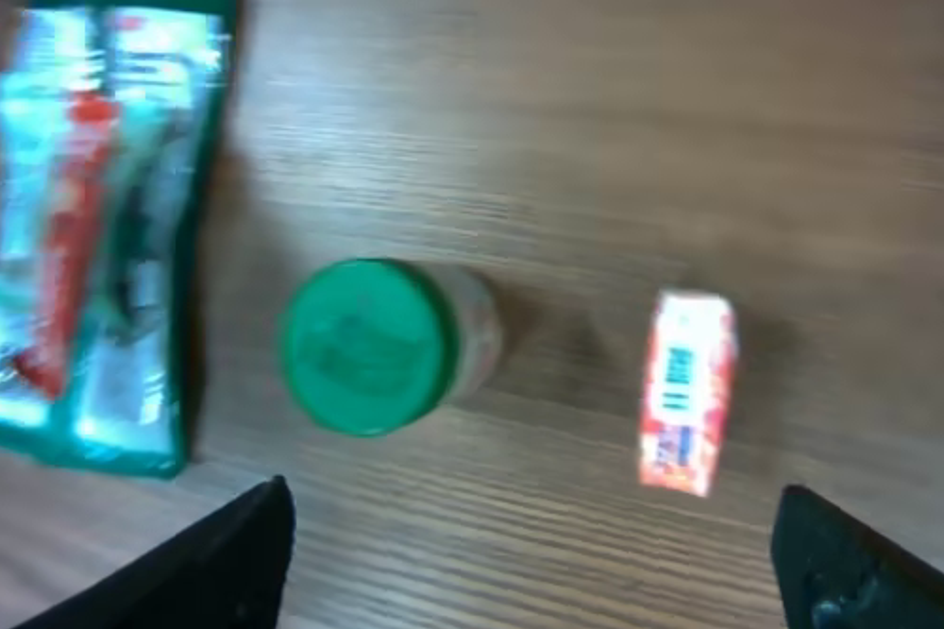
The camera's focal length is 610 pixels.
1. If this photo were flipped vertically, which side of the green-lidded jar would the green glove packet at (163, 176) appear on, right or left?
Left.
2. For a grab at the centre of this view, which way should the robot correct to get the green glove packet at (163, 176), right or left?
Left.
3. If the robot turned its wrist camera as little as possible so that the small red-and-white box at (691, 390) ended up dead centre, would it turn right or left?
Right.
